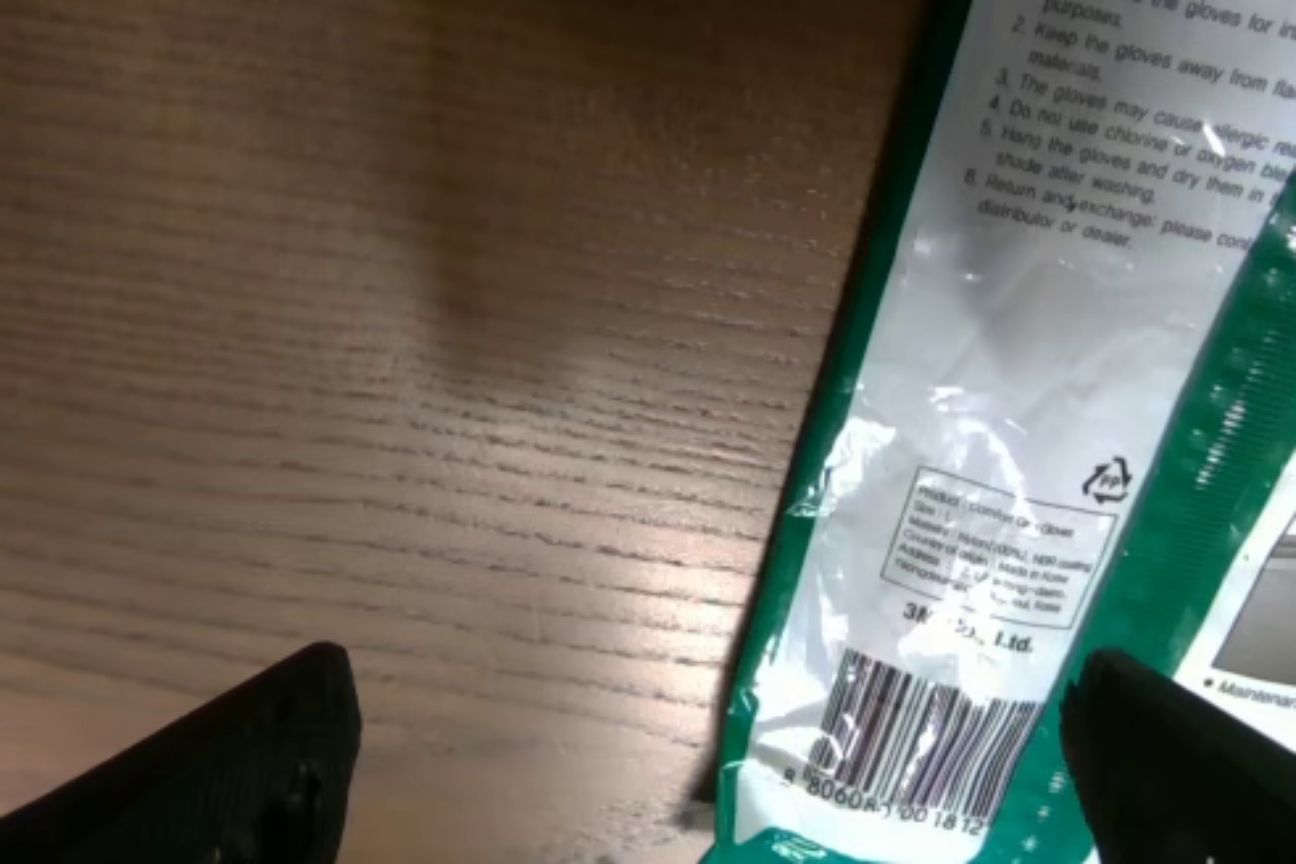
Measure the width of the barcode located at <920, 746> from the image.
1.4 inches
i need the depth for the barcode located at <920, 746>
6.0 inches
